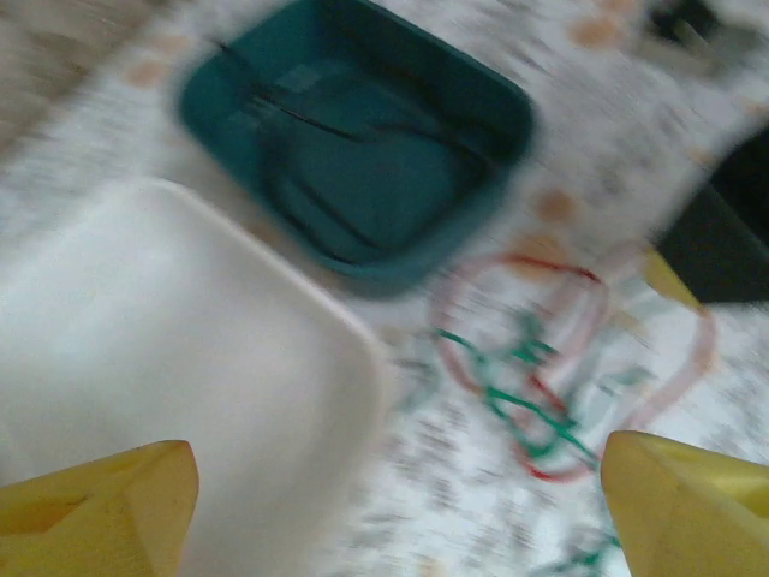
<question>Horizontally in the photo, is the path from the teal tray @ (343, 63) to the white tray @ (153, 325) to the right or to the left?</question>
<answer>left</answer>
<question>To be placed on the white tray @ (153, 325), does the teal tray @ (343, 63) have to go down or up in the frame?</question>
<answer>down</answer>
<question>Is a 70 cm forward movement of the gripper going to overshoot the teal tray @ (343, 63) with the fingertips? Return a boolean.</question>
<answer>true</answer>
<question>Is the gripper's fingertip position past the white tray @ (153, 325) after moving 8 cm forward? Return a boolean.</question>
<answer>false</answer>
